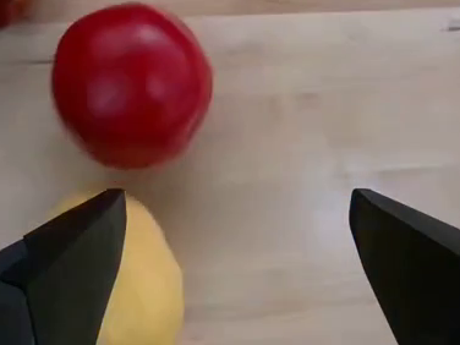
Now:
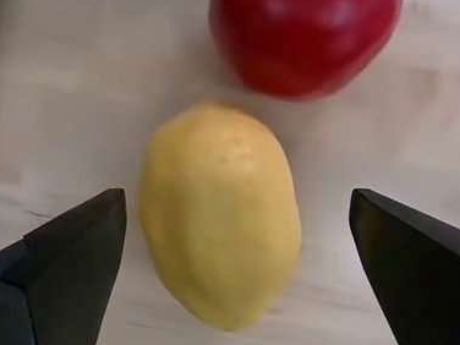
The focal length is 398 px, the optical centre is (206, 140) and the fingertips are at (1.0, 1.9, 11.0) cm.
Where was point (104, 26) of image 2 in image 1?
out of view
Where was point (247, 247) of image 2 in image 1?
[131, 311]
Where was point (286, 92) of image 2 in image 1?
[141, 164]
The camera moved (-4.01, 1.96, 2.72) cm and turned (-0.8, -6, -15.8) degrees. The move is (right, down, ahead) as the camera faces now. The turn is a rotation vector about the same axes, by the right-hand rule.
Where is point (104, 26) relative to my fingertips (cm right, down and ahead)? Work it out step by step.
In image 1: out of view, so can't triangulate
Depth ≈ 18.2 cm
Right of the camera = (x - centre x) × depth / focal length = (104 - 206) × 18.2 / 398 = -4.7 cm
Down from the camera = (y - centre y) × depth / focal length = (26 - 140) × 18.2 / 398 = -5.2 cm
From the fingertips = (right, down, depth) - fingertips = (-4.7, -5.2, 18.2) - (1.0, 1.9, 11.0) = (-5.7, -7.1, 7.2) cm
Would closing now pinch that exact spot? no
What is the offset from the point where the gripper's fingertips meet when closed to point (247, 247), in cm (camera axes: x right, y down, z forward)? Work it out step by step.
In image 1: (131, 311)
Lens distortion: small
Without the rotation = (131, 311) rotated by (0.8, 6, 15.8) degrees = (132, 281)
Parallax in x = 132 - 247 = -115 px
Pixels from centre = 132 - 206 = -74 px
Depth = (focal length × move right - pixels from centre × move ahead) / parallax = (398 × (-4.01) - (-74) × 2.72) / (-115) = (-1595.98 - (-201.28)) / (-115) = -1394.7 / (-115) = 12.1 cm
Right of the camera = (x - centre x) × depth / focal length = (247 - 206) × 12.1 / 398 = 1.2 cm
Down from the camera = (y - centre y) × depth / focal length = (247 - 140) × 12.1 / 398 = 3.3 cm
From the fingertips = (right, down, depth) - fingertips = (1.2, 3.3, 12.1) - (1.0, 1.9, 11.0) = (0.2, 1.4, 1.1) cm
Would closing now pinch that exact spot? maybe
